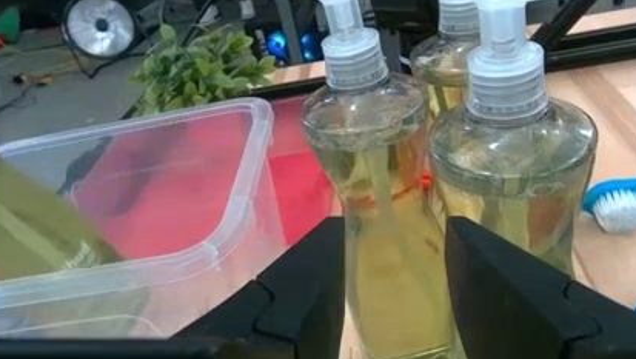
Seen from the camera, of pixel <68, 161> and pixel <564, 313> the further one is pixel <68, 161>.
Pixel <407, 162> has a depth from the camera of 8.5in.
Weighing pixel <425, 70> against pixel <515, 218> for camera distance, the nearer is pixel <515, 218>.
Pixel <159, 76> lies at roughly 22.6in from the camera.
